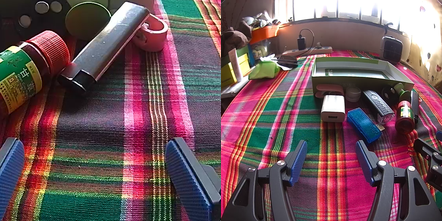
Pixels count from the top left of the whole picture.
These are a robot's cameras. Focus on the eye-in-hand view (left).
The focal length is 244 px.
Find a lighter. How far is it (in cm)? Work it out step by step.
Position in the image: (106, 46)
Edges: (94, 37), (116, 57)
Apparent size = sqrt((116 - 94)^2 + (57 - 37)^2) = 30 px
Physical size ≈ 2.0 cm
Distance from the camera = focal length * physical size / apparent size = 244 * 2.0 / 30 = 16.3 cm
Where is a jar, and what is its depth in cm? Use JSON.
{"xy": [19, 71], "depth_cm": 12.6}
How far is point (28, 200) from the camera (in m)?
0.104
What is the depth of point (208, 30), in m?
0.195
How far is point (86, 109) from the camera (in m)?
0.141
